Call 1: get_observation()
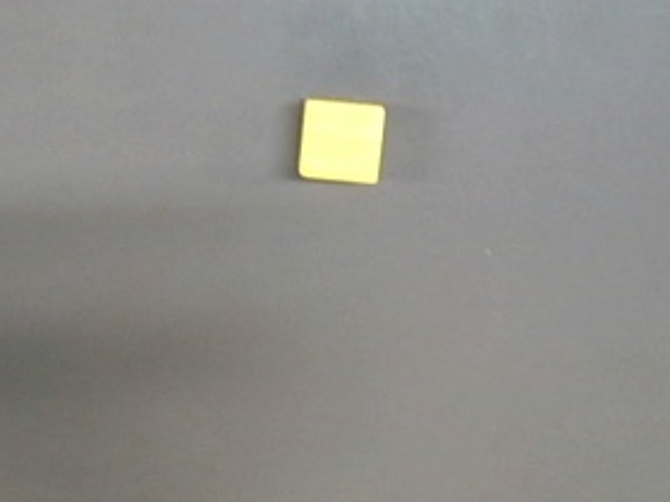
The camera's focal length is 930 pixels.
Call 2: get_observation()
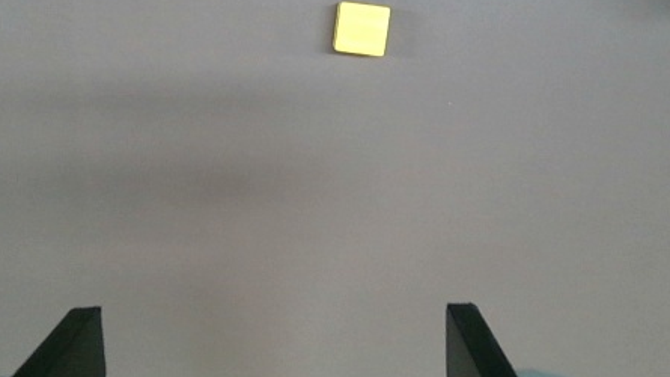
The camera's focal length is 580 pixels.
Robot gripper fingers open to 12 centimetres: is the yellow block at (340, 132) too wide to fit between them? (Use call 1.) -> No.
